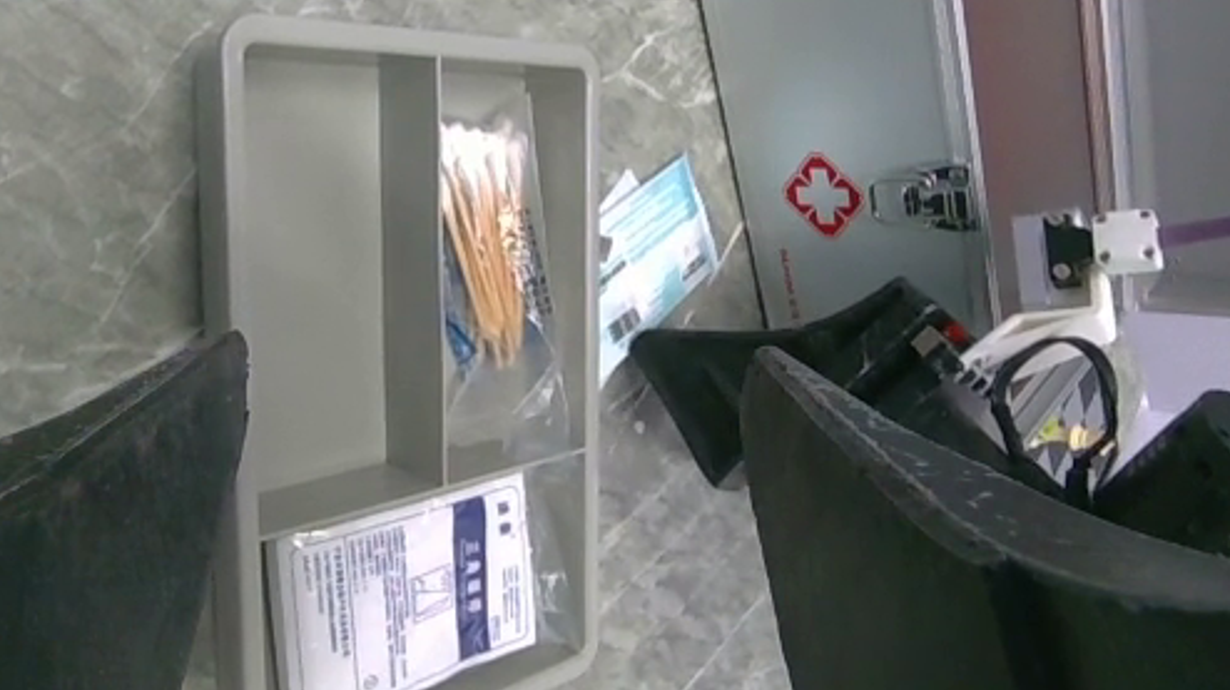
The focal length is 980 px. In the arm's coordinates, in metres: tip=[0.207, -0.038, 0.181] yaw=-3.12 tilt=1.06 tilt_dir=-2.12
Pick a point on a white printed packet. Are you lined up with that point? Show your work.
White printed packet: pixel (412, 604)
Where the gripper would land if it went straight down: (86, 281)
Error right in the picture ≈ 0.095 m
Error up in the picture ≈ -0.111 m
Picture right, in the arm's axes = (cos(yaw), sin(yaw)) = (cos(-3.12), sin(-3.12)) = (-1.000, -0.022)
Picture up, in the arm's axes = (-sin(yaw), cos(yaw)) = (0.022, -1.000)
Move = error right × picture right + error up × picture up = 0.095 × (-1.000, -0.022) + (-0.111) × (0.022, -1.000) = (-0.097, 0.109) m
Goal = tip + move = (0.207, -0.038) + (-0.097, 0.109) = (0.110, 0.071) m
Distance to move = √((-0.097)² + 0.109²) = 0.146 m
Lined up (within 0.02 m)? 0.146 ≥ 0.02, so no
